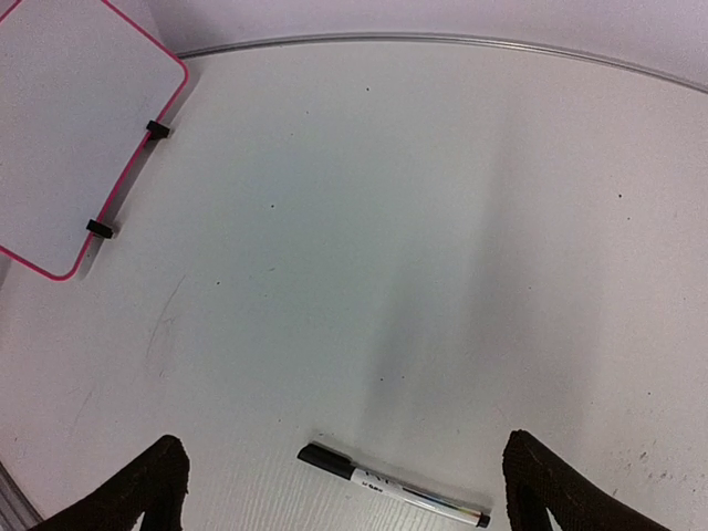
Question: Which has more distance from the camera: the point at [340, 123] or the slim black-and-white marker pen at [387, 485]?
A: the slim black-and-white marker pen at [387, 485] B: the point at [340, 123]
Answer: B

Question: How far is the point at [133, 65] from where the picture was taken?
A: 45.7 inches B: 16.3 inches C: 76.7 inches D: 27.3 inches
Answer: B

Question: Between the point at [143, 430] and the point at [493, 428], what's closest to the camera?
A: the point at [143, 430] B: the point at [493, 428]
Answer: B

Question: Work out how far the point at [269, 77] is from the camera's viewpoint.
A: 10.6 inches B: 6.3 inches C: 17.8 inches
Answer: C

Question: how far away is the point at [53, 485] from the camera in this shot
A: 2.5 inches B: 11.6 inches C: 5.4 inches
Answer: B

